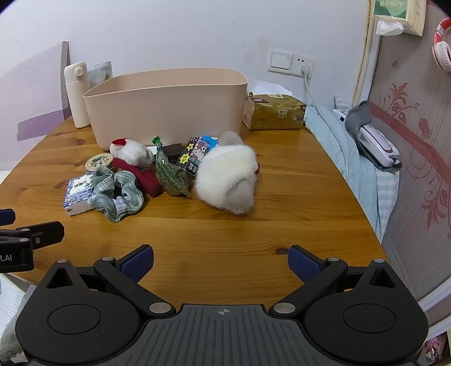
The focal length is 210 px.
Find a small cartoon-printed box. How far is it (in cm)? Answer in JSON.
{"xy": [198, 146], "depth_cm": 28.1}
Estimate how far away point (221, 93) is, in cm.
28.8
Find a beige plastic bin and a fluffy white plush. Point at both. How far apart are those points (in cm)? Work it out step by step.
Beige plastic bin: pixel (176, 104), depth ≈ 29.2 cm
Fluffy white plush: pixel (226, 177), depth ≈ 23.9 cm
Gap across the image ≈ 14.0 cm
Depth gap = 29.2 − 23.9 = 5.3 cm
Distance = √(gap across the image² + depth gap²) = √(14.0² + 5.3²) = 15.0 cm
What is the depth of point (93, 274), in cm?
7.6
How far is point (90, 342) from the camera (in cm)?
3.6
